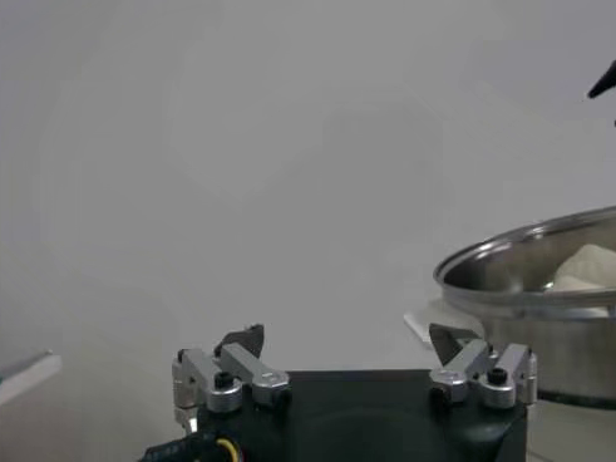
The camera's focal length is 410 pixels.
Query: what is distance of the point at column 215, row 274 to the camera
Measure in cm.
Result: About 67.2 centimeters
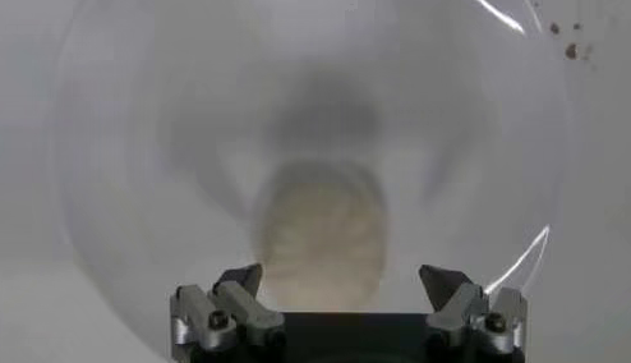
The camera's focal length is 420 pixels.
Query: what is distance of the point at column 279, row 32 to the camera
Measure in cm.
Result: About 27.1 centimeters
